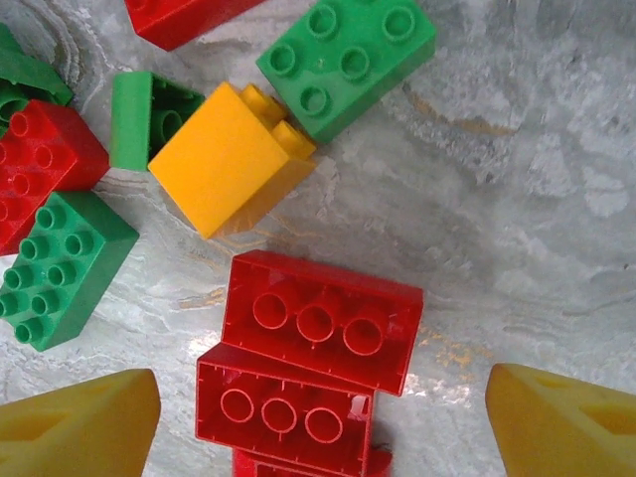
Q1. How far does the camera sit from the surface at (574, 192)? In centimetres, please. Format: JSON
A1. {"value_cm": 12.3}

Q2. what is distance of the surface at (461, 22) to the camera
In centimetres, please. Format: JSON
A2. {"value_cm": 12.5}

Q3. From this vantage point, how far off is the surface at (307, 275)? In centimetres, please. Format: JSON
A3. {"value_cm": 13.0}

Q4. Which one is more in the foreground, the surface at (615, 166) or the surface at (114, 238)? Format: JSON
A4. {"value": "surface at (615, 166)"}

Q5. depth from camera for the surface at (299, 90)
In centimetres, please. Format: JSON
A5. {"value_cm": 12.1}

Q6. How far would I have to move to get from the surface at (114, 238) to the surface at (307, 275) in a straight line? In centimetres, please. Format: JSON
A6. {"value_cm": 8.2}

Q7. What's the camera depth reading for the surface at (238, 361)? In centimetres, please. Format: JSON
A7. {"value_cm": 13.8}

